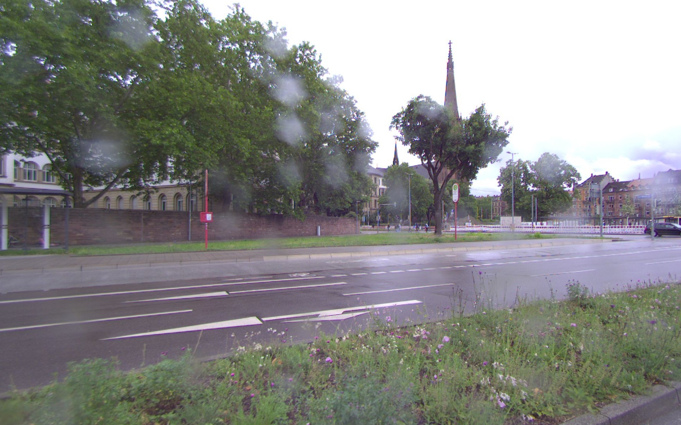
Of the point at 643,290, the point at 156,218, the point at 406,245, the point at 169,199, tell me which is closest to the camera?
the point at 643,290

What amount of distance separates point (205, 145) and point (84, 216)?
869 cm

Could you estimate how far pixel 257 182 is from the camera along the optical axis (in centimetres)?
4434

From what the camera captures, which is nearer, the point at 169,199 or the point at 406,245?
the point at 406,245

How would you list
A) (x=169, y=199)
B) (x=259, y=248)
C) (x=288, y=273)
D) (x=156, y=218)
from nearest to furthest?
(x=288, y=273) < (x=259, y=248) < (x=156, y=218) < (x=169, y=199)

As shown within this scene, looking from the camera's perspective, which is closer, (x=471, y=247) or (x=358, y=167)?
(x=471, y=247)

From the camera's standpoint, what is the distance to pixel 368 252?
55.9 feet

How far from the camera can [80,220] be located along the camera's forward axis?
77.3 feet

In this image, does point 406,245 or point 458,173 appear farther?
point 458,173

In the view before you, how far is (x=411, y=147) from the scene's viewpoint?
96.4 ft

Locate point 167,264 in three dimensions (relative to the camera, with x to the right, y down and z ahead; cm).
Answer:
(-621, 181, 1326)

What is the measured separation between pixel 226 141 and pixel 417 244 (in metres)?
16.7

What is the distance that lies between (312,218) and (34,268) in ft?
105

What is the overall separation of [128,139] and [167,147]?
372 cm

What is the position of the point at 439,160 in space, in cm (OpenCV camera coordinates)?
(784, -397, 2896)

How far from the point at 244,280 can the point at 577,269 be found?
32.0ft

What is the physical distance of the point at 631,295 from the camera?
5943 millimetres

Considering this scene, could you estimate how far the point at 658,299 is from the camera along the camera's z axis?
5.79 meters

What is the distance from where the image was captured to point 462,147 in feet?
88.1

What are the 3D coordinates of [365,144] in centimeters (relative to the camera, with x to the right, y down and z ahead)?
(281, -738, 4180)

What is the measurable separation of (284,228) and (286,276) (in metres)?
28.6

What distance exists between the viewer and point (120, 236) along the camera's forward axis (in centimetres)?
2535

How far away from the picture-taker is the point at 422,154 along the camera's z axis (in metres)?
30.4
